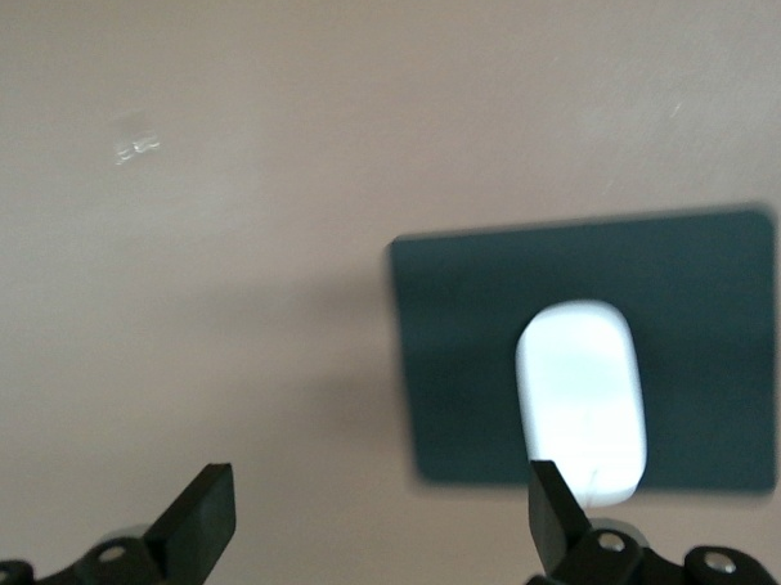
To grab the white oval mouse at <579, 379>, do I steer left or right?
right
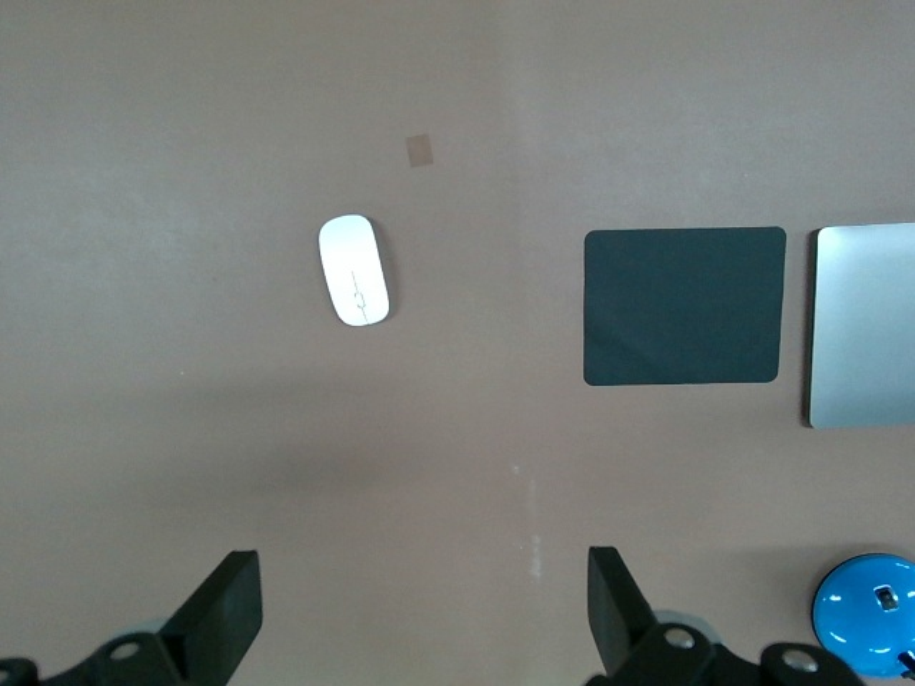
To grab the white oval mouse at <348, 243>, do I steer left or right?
left
